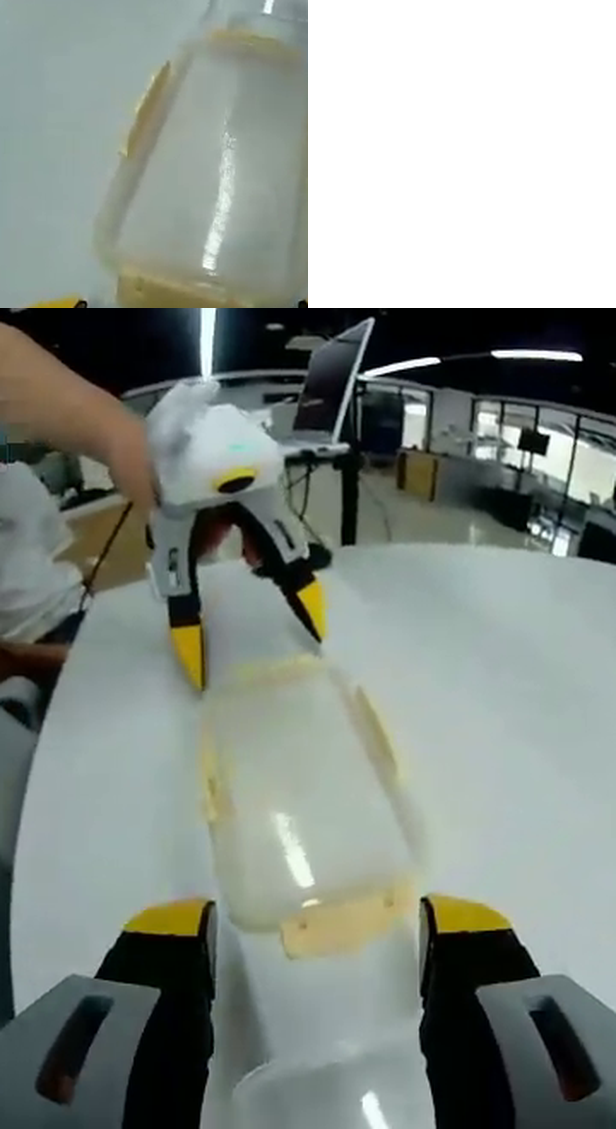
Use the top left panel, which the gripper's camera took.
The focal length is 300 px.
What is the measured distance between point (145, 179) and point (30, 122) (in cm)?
10.5

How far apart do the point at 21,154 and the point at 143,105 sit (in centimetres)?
9.2

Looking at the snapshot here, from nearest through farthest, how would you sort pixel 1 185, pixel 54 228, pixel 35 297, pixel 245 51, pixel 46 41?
pixel 35 297, pixel 54 228, pixel 1 185, pixel 245 51, pixel 46 41

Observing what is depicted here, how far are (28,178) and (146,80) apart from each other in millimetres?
107

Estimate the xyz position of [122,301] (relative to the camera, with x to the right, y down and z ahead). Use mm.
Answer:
(-18, 72, 134)

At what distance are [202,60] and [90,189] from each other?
12.4 cm

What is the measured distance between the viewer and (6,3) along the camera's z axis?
359mm

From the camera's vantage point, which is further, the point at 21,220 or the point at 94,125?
the point at 94,125

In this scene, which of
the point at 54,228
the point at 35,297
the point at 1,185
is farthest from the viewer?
the point at 1,185

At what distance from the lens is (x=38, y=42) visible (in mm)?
271

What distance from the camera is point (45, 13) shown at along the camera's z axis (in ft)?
1.004

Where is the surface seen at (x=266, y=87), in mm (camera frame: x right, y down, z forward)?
(77, -47, 192)

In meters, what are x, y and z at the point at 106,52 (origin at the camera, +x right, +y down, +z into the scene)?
(-0.042, -0.085, 0.239)

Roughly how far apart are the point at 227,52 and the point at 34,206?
0.177m

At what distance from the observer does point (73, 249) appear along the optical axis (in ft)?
0.501

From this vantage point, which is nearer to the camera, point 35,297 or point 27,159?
point 35,297

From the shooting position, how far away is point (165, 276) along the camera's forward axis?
13.7 cm

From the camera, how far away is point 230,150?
0.556ft

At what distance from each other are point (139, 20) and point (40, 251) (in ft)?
0.701

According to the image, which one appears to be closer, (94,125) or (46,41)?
(94,125)

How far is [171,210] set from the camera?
0.511 feet

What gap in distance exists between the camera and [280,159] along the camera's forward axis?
0.528 ft

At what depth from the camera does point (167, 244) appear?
0.480 feet
